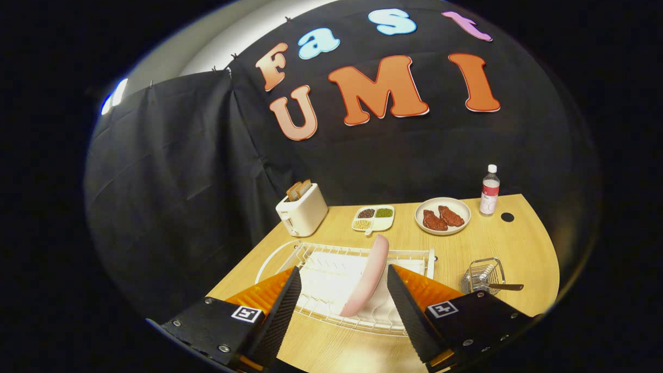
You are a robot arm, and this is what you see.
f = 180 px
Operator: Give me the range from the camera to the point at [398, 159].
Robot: Around 679 mm.
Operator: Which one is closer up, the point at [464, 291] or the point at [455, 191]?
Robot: The point at [464, 291].
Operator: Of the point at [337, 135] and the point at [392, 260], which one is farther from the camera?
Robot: The point at [337, 135].
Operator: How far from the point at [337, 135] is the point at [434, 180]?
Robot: Around 467 mm.
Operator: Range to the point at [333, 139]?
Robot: Around 771 mm.
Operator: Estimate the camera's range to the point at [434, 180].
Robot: Around 642 mm.
